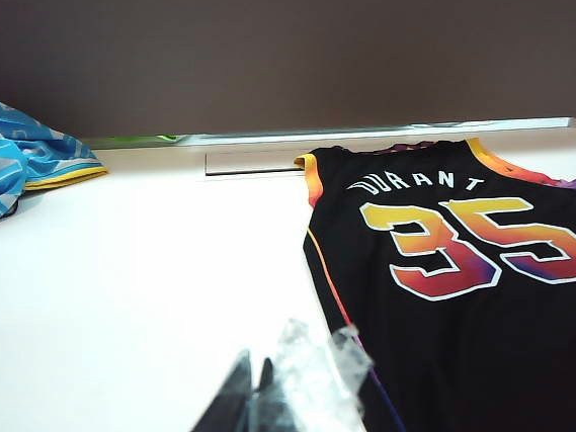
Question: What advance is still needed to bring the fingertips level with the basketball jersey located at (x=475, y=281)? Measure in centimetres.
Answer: Roughly 25.3 centimetres

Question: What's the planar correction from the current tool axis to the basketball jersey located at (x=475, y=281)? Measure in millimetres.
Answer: 160 millimetres to the right, 188 millimetres down

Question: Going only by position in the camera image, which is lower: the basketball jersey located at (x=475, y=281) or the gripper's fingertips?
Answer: The gripper's fingertips

